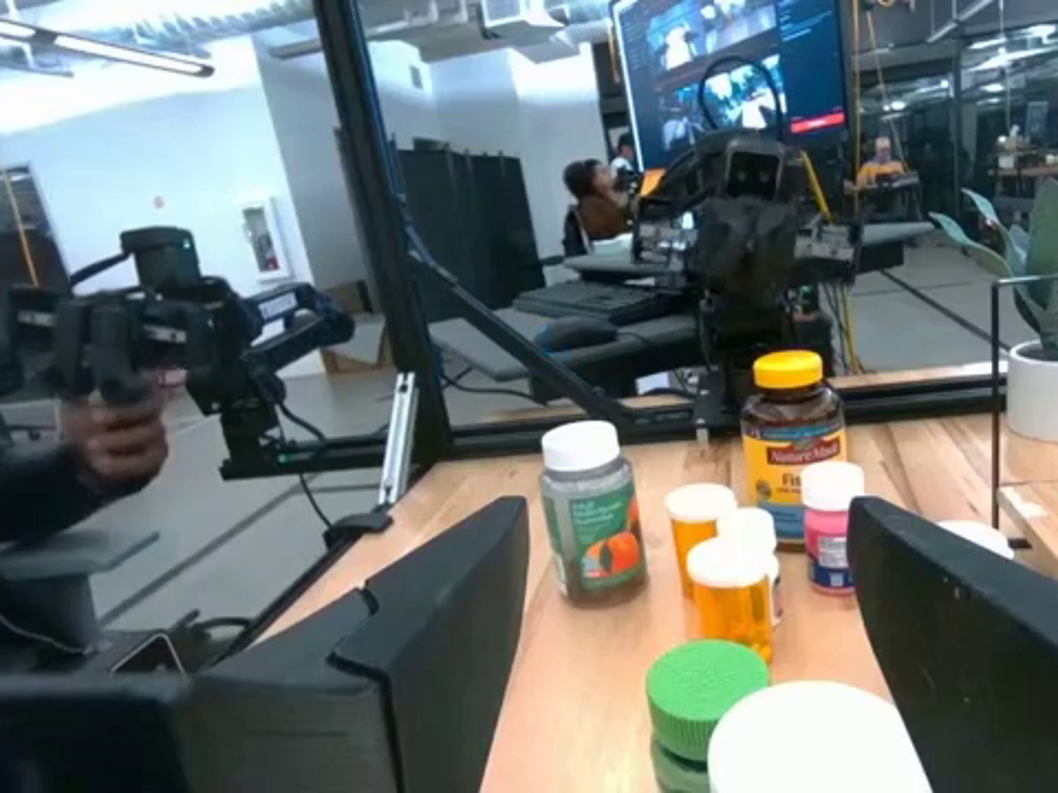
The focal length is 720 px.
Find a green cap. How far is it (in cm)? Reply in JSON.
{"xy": [706, 677], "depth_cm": 25.6}
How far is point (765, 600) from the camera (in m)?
0.387
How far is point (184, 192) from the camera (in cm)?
418.5
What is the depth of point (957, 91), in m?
4.145
